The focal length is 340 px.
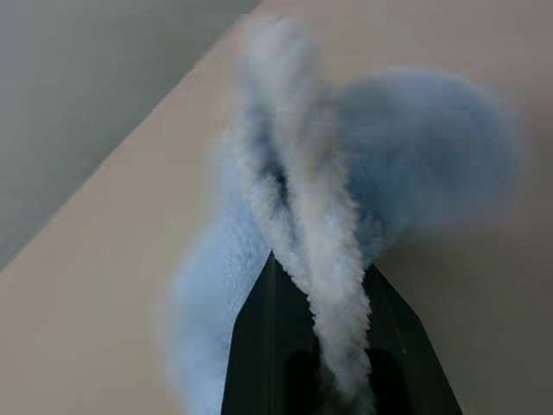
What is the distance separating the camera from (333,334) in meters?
0.060

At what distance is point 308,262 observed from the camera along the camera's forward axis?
0.064m

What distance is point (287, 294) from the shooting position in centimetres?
6.4

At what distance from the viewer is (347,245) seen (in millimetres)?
63

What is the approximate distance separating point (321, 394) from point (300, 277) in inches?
0.82

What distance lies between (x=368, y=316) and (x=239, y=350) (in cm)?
2.4

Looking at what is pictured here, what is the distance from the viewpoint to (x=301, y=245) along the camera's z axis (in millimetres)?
66

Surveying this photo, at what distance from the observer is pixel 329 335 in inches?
2.36

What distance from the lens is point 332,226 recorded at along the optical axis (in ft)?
0.208

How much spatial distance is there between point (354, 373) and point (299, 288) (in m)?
0.017

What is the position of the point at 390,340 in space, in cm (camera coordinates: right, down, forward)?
(2.1, 2.3, 5.9)

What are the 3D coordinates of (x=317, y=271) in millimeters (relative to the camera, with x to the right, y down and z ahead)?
(8, 12, 63)

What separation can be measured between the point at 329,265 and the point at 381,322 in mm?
13

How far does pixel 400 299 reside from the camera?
0.219 ft

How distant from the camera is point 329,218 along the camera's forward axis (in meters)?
0.064

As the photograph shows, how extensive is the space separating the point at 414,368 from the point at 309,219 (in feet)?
0.101

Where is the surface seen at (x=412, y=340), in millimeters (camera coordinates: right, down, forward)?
(25, 23, 59)
